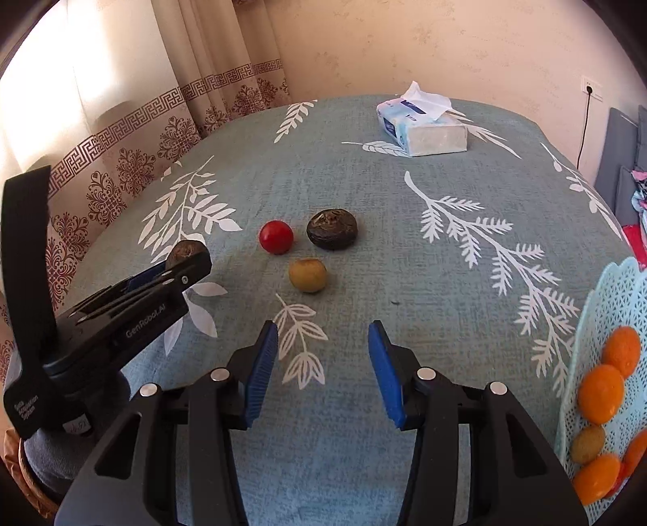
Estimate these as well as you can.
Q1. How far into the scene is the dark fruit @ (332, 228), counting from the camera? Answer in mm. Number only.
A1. 196

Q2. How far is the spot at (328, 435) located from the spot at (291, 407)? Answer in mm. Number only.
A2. 29

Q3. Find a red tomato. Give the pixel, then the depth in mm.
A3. (276, 237), 205 mm

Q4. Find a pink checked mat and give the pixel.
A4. no pink checked mat in view

